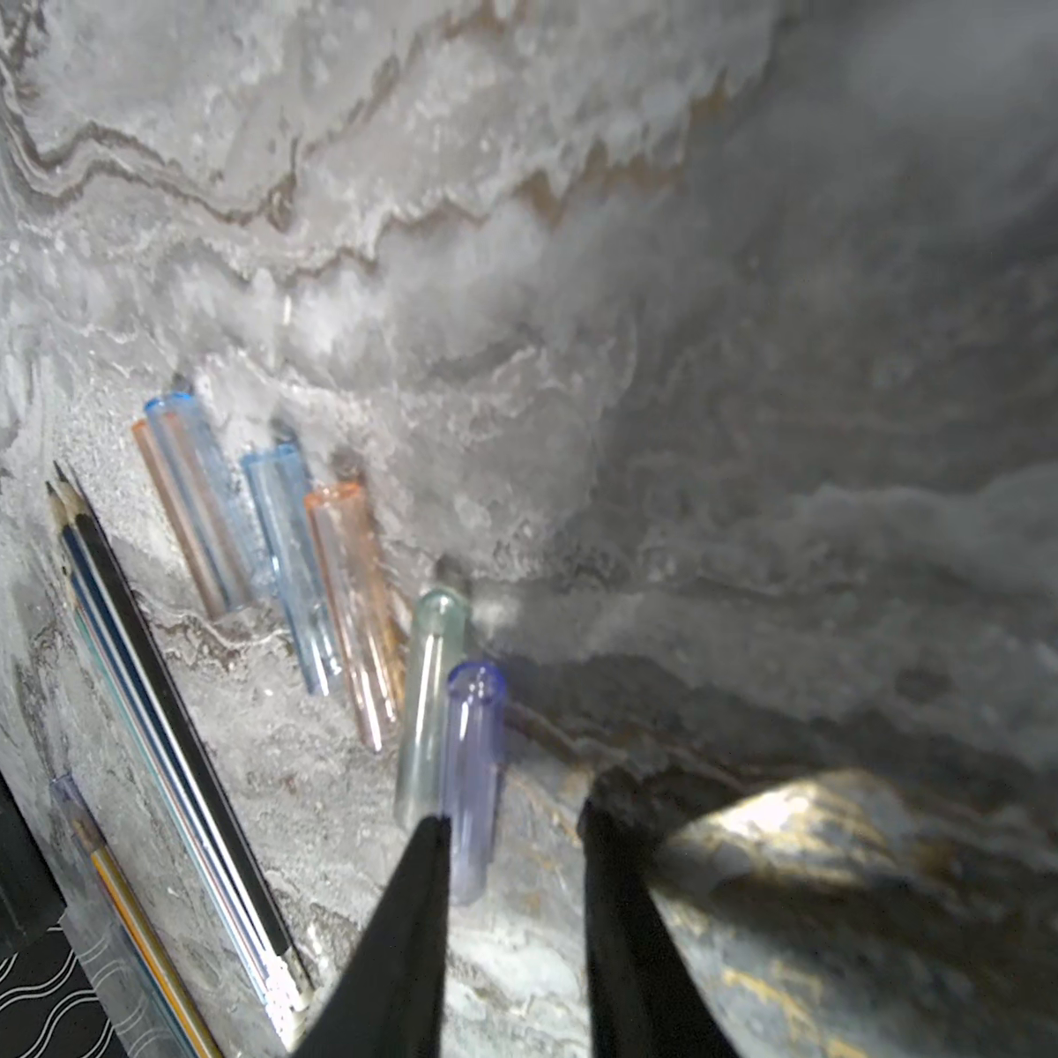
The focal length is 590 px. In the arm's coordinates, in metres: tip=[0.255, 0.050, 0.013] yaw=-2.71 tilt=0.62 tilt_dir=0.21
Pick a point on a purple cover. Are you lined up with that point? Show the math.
Purple cover: at (474, 779)
Going straight down, the gripper lands at: (557, 820)
Error right in the picture ~ -0.017 m
Error up in the picture ~ 0.002 m
Picture right, in the arm's axes = (cos(yaw), sin(yaw)) = (cos(-2.71), sin(-2.71)) = (-0.908, -0.418)
Picture up, in the arm's axes = (-sin(yaw), cos(yaw)) = (0.418, -0.908)
Move = error right * picture right + error up * picture up = -0.017 * (-0.908, -0.418) + 0.002 * (0.418, -0.908) = (0.016, 0.005) m
New position = tip + move = (0.255, 0.050) + (0.016, 0.005) = (0.271, 0.055) m
Distance to move = sqrt(0.016**2 + 0.005**2) = 0.017 m
Lined up (within 0.02 m)? 0.017 < 0.02, so yes
